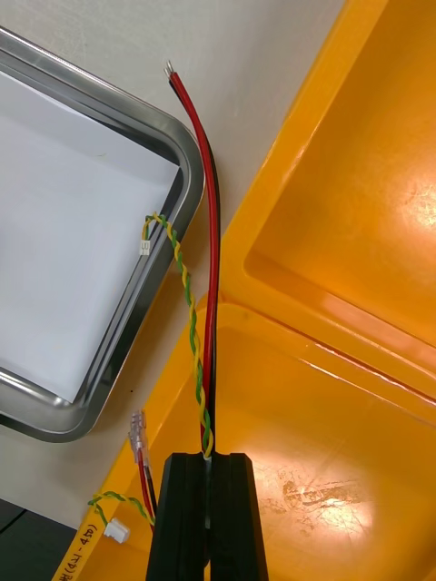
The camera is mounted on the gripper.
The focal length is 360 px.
Relative to the camera, the spot at <79, 364> sits at a depth of twenty-nine centimetres.
The spot at <124, 353> lies at a distance from the spot at <401, 232> of about twenty-two centimetres.
A straight line from the spot at <79, 364> to the spot at <203, 111> would be twenty-one centimetres long.
